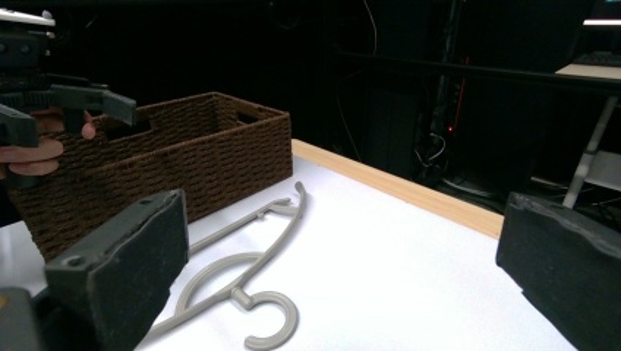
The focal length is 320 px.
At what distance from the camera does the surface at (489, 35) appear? 138.3 centimetres
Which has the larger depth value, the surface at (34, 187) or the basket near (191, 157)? The basket near (191, 157)
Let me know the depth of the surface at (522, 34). 127.9 centimetres
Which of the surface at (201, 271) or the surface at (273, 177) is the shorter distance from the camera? The surface at (201, 271)
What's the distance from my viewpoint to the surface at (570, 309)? 7.1 centimetres
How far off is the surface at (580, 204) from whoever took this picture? 165.2 centimetres
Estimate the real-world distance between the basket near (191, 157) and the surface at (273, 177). 16.0 centimetres
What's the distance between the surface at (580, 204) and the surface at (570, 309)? 208.8 centimetres
